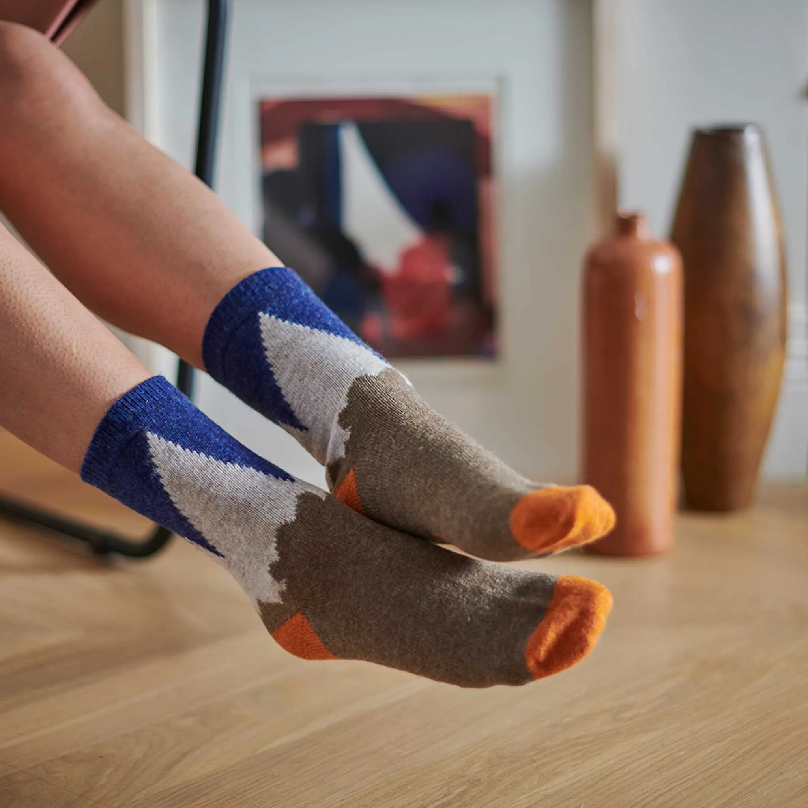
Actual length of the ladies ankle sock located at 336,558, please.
31.0 cm
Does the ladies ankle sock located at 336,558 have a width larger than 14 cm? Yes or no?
No
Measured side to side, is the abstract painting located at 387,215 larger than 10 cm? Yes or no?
Yes
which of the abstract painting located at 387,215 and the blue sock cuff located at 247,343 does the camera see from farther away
The abstract painting
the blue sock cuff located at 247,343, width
8.9 cm
